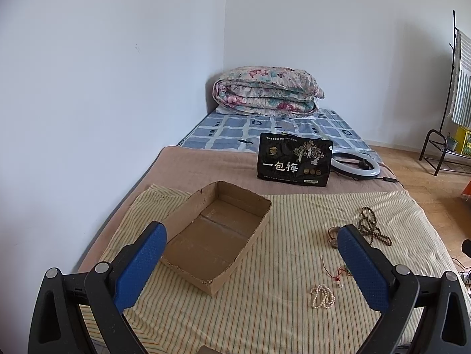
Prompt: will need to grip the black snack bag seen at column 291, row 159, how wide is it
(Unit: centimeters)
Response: 15.3 centimeters

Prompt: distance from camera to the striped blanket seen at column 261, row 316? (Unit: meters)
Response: 0.292 meters

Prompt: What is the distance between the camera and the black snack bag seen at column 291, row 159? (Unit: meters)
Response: 0.646 meters

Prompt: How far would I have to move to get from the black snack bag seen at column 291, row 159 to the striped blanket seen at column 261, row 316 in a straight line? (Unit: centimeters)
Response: 46.8 centimeters

